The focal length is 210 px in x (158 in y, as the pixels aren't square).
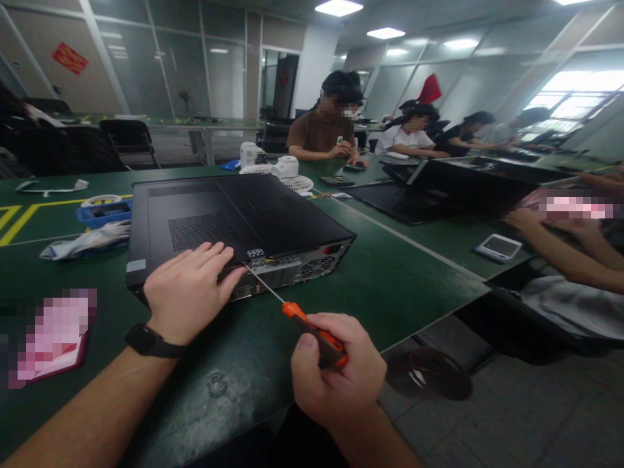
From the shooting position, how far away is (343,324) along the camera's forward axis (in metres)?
0.19

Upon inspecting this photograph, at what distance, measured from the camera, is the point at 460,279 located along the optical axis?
1.882 ft

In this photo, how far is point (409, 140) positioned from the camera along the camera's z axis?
2024mm

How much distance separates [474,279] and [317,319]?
1.780ft

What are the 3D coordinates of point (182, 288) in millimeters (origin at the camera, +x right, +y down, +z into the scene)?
(-140, 80, 201)

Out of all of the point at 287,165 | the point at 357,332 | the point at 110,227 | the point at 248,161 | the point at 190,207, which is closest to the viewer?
the point at 357,332

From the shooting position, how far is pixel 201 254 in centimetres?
25.3

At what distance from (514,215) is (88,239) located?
1.34 meters

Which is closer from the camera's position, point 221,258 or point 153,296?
point 153,296

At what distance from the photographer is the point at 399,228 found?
0.75m

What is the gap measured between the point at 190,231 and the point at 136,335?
201 mm

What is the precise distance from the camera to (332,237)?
0.38 metres

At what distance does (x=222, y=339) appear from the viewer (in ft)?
1.03

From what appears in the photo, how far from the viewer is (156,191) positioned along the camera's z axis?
0.41 meters

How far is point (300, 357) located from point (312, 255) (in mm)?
218

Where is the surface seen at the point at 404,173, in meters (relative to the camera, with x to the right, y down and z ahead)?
(0.471, -0.425, 1.215)

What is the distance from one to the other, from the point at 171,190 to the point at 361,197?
731 mm

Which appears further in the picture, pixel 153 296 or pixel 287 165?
pixel 287 165

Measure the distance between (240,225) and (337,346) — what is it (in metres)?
0.27

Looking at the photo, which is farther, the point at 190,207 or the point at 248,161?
the point at 248,161

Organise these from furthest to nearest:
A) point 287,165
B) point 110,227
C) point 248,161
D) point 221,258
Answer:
point 248,161 > point 287,165 > point 110,227 > point 221,258

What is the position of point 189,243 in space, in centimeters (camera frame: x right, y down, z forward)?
(-18.9, 2.0, 28.8)

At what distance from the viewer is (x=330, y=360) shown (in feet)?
0.61
